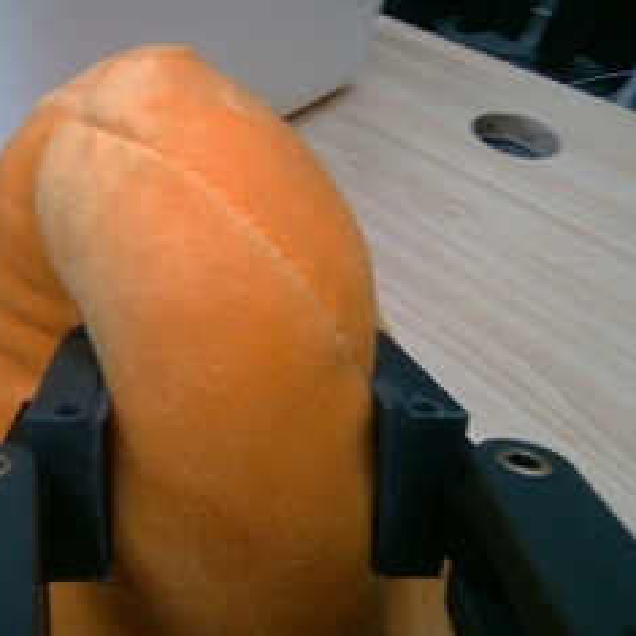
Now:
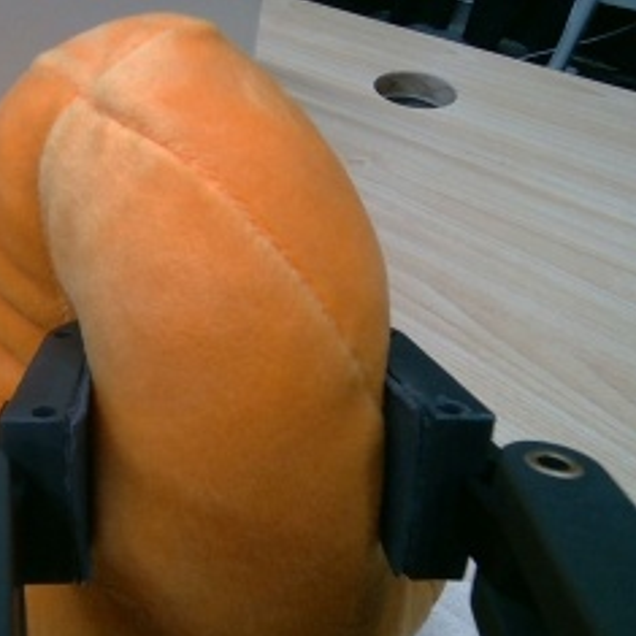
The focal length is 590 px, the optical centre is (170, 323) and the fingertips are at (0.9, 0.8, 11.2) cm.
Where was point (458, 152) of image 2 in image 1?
[564, 214]
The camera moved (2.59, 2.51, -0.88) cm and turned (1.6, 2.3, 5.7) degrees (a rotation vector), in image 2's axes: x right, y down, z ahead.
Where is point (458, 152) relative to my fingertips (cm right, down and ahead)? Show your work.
Same point in image 1: (564, 214)
Lens distortion: small
With the camera's turn undone = (564, 214) rotated by (-1.6, -2.3, -5.7) degrees = (517, 197)
Parallax in x = 517 - 458 = 59 px
Pixels from centre = 517 - 170 = 347 px
Depth = (focal length * move right - pixels from centre * move ahead) / parallax = (590 * 2.59 - 347 * (-0.88)) / 59 = (1528.1 - (-305.36)) / 59 = 1833.46 / 59 = 31.1 cm
Right of the camera ~ 15.4 cm
Down from the camera ~ -9.1 cm
Offset = (right, down, depth) - fingertips = (15.4, -9.1, 31.1) - (0.9, 0.8, 11.2) = (14.5, -9.9, 19.9) cm
Between the fingers? no
